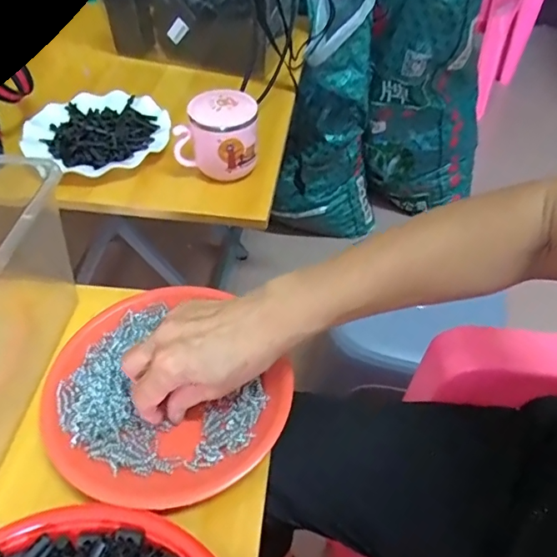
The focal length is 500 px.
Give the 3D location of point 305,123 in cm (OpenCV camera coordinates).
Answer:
(5.5, -31.5, 101.0)

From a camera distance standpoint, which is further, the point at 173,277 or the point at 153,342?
the point at 173,277

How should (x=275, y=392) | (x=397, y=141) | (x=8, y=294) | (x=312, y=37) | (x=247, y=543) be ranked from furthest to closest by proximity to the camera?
1. (x=397, y=141)
2. (x=312, y=37)
3. (x=8, y=294)
4. (x=275, y=392)
5. (x=247, y=543)

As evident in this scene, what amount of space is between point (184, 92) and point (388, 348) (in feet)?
1.66

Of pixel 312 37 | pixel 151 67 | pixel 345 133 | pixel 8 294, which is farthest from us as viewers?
pixel 345 133

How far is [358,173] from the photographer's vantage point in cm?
118.1

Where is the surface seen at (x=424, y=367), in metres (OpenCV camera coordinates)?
(0.139, 0.084, 0.470)

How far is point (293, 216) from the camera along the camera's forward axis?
44.94 inches

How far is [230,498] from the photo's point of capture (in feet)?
1.23

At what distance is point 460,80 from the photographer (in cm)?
106.0

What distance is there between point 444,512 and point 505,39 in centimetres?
158.5

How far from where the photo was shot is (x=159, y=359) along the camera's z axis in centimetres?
34.0

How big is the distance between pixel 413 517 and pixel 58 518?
316 mm

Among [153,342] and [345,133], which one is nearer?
[153,342]

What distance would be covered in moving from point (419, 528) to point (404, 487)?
3.7 centimetres

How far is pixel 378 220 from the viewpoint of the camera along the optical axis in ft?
4.42

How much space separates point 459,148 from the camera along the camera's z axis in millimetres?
1182

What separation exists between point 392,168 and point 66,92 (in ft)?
2.40

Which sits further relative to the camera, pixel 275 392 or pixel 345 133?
pixel 345 133

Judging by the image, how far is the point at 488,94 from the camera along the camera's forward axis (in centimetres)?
183.5

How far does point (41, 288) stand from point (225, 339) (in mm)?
224

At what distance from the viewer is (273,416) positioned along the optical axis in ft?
1.28

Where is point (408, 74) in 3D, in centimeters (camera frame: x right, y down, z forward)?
(25.1, -39.2, 95.5)
